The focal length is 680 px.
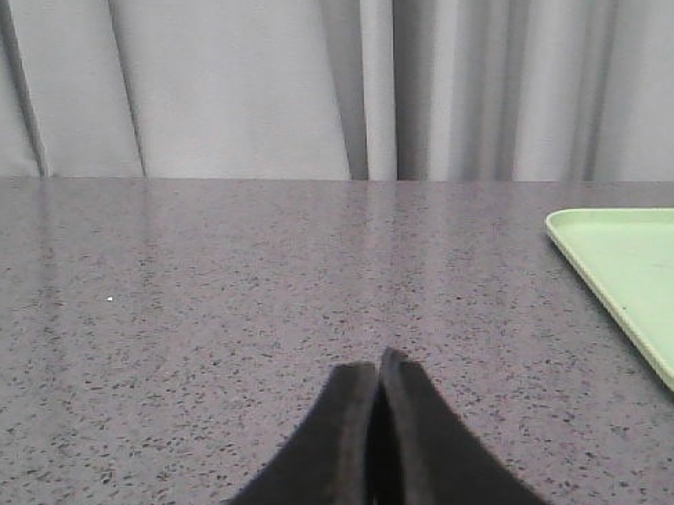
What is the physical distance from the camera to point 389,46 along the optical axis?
23.64 inches

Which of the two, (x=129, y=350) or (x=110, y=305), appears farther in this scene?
(x=110, y=305)

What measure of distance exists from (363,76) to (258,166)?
0.129 m

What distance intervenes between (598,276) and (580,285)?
1.8 centimetres

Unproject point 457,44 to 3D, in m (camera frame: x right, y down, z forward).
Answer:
(0.107, -0.184, 0.597)

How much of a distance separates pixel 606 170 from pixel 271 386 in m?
0.475

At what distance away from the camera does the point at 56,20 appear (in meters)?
0.599

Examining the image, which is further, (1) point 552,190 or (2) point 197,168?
(2) point 197,168

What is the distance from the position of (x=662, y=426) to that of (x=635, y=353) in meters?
0.061

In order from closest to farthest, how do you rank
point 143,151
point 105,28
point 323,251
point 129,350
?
point 129,350 < point 323,251 < point 105,28 < point 143,151

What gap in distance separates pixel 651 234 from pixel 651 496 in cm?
29.1

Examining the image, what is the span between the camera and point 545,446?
0.258 metres

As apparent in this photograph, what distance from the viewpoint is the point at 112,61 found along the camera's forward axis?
0.616m

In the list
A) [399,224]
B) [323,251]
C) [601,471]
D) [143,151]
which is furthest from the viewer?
[143,151]

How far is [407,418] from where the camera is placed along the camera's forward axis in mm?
95

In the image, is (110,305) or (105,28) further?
(105,28)

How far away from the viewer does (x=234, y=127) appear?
0.635 meters

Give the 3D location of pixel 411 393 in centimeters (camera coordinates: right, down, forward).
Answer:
(1.1, 2.2, 10.4)

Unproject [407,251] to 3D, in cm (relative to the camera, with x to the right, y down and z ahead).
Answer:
(4.9, -0.1, 46.4)

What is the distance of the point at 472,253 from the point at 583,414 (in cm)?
19.1

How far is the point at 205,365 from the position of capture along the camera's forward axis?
32.3cm

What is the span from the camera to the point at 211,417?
283 mm

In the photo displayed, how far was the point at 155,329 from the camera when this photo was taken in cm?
35.9
